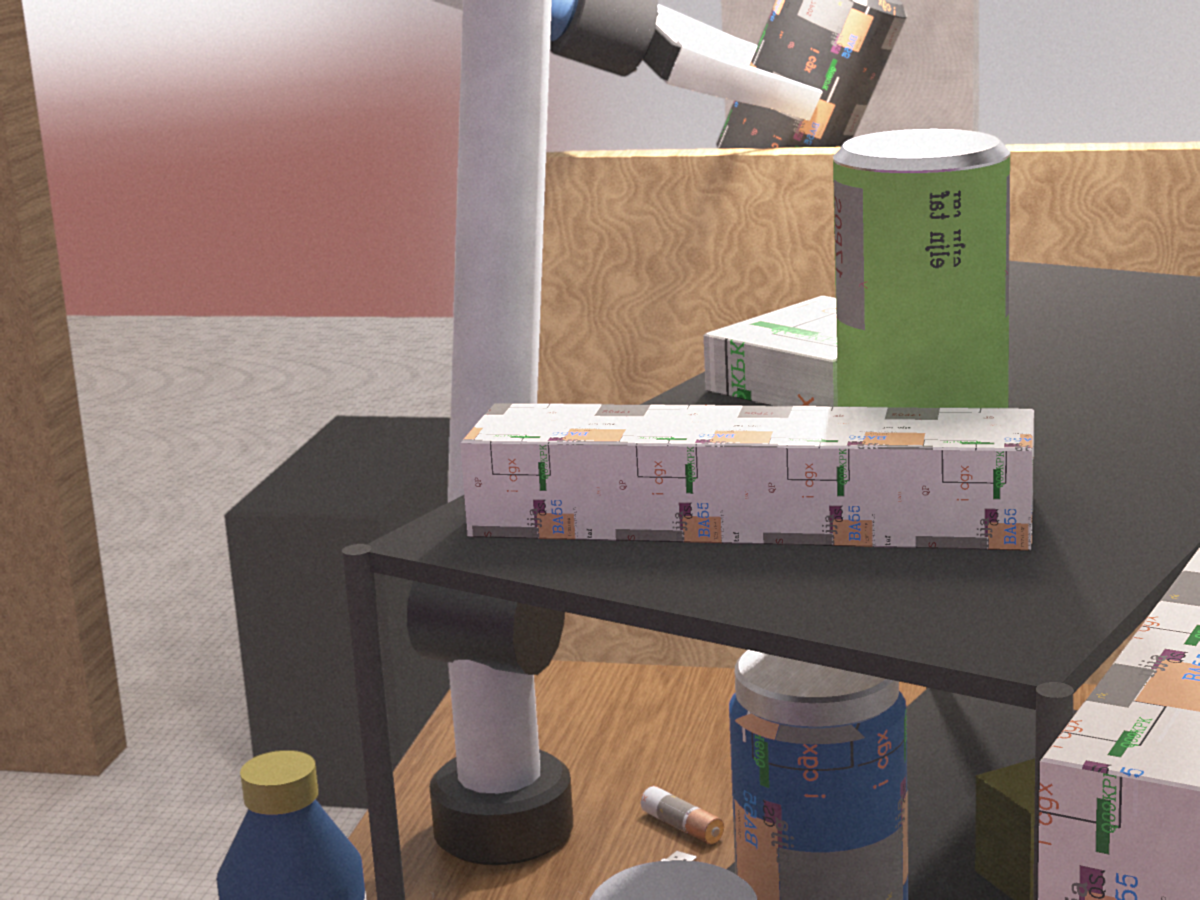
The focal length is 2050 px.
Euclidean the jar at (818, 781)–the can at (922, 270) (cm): 25.4
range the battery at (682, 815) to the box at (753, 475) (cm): 39.1
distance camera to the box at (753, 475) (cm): 71.5
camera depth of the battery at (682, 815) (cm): 106.1
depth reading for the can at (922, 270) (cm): 75.4
